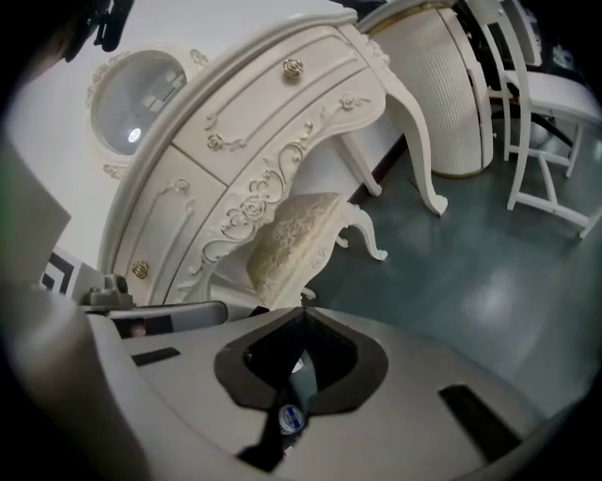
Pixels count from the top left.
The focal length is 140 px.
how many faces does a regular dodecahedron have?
twelve faces
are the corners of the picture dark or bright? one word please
dark
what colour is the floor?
the floor is a dark grey-green.
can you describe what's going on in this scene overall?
a wide-angle, tilted view shows an ornate dressing table with carved flowers, with an upholstered seat tucked by it and an oval mirror on the wall. more furniture stands to the right on a smooth floor. part of the gripper fills the bottom of the view.
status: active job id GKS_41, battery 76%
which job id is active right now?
it's GKS_41
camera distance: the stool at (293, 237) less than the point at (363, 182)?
Yes
